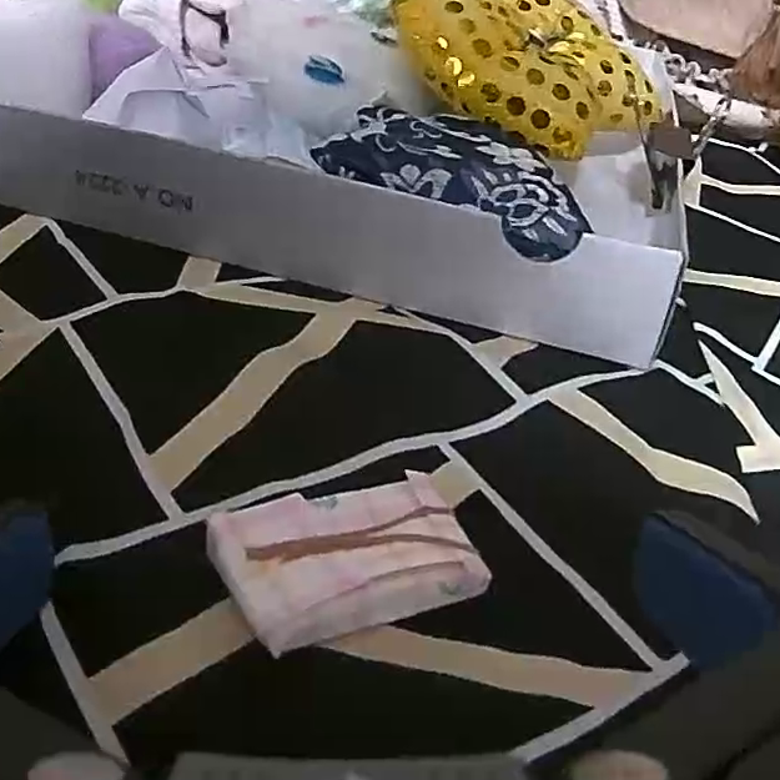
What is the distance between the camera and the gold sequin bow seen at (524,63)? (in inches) Roughly 11.2 inches.
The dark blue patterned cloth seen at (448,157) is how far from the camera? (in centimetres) The camera is 25.1 centimetres from the dark blue patterned cloth seen at (448,157).
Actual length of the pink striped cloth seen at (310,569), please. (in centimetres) 4.3 centimetres, roughly.
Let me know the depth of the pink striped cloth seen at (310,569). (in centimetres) Close to 15.4 centimetres.
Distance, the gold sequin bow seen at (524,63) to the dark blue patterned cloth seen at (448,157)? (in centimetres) It's about 5.6 centimetres.
